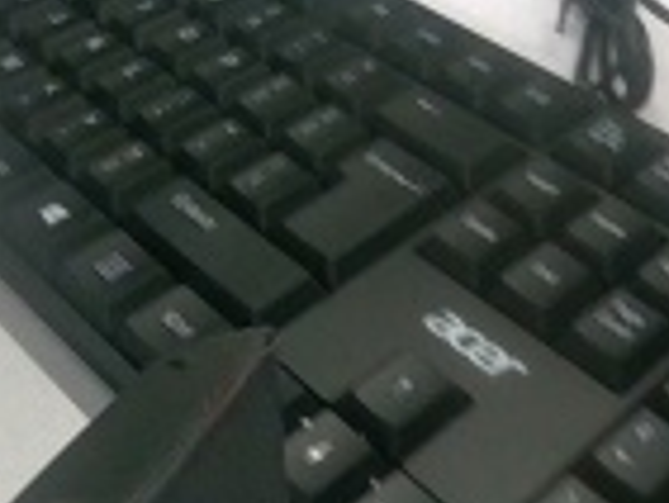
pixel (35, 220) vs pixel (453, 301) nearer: pixel (453, 301)
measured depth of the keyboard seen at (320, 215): 0.223 m
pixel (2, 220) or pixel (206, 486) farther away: pixel (2, 220)
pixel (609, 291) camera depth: 0.199 m
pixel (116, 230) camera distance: 0.232 m
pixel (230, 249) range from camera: 0.220 m
